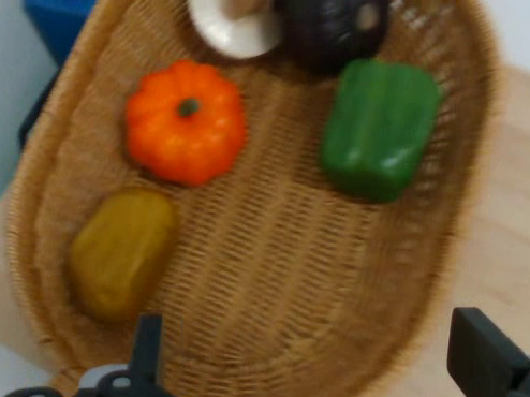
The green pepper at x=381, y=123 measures 0.06 m across.
